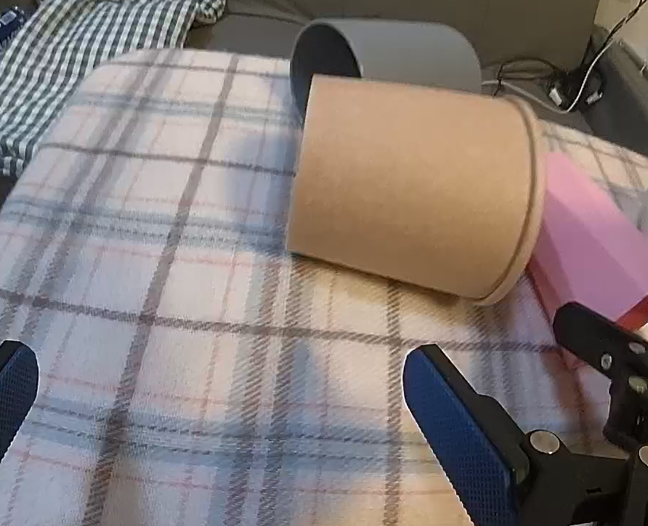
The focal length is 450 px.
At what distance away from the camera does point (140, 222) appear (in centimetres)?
18.6

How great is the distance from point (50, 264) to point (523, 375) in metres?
0.21

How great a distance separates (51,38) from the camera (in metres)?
0.51

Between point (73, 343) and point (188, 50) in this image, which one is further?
point (188, 50)

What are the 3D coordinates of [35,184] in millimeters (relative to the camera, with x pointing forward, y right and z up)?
(182, -139, 37)

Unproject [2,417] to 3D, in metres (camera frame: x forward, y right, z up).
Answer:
(0.073, -0.066, -0.036)

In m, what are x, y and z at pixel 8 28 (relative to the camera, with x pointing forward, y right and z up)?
(0.508, -0.488, 0.376)

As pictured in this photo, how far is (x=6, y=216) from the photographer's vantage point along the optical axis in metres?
0.17

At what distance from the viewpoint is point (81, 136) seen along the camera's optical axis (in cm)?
20.7

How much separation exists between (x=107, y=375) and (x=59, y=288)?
44mm

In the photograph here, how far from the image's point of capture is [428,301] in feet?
0.66

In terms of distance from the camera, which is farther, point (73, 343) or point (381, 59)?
point (381, 59)

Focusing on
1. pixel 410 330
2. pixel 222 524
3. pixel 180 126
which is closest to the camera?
pixel 222 524

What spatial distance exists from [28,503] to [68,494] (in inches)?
0.59

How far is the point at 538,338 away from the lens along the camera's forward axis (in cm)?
20.4

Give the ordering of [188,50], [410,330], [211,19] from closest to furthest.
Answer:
[410,330]
[188,50]
[211,19]

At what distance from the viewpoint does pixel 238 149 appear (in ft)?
0.75

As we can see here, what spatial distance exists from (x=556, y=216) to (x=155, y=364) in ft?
0.61

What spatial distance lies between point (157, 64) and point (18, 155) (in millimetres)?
298

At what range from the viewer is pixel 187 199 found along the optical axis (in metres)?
0.20

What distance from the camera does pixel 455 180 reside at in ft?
0.48

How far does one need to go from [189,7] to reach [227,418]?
65.0 cm

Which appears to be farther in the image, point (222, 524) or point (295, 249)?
point (295, 249)
